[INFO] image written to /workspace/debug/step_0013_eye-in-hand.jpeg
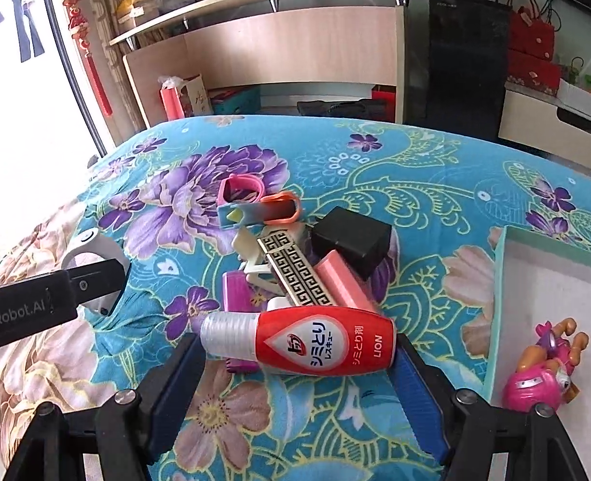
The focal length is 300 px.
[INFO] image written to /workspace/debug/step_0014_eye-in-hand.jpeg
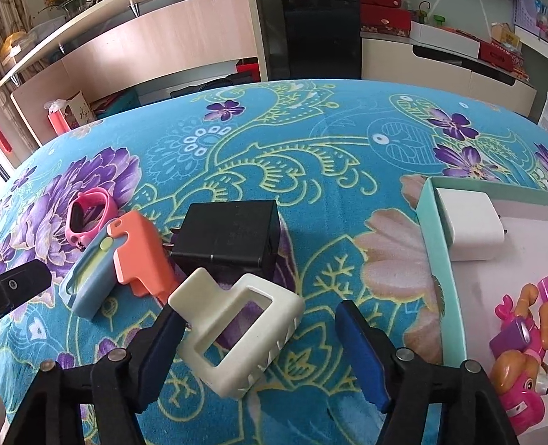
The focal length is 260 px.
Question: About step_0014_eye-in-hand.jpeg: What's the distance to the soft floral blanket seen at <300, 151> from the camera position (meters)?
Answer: approx. 0.194 m

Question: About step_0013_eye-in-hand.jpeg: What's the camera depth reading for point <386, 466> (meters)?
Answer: approx. 0.117 m

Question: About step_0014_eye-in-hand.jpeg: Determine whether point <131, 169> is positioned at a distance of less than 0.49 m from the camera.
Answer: yep

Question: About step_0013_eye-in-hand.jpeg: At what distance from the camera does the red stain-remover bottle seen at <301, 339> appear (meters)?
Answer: approx. 0.100 m

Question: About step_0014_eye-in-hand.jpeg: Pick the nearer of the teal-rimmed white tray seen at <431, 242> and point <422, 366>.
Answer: point <422, 366>

